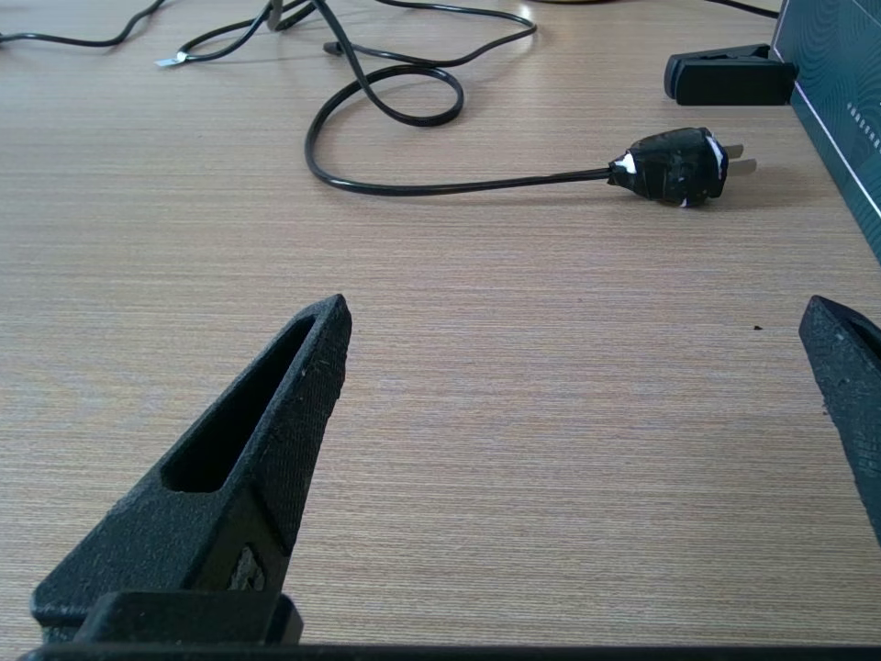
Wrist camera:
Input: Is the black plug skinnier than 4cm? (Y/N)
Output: Y
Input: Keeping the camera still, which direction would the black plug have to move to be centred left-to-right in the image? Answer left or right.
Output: left
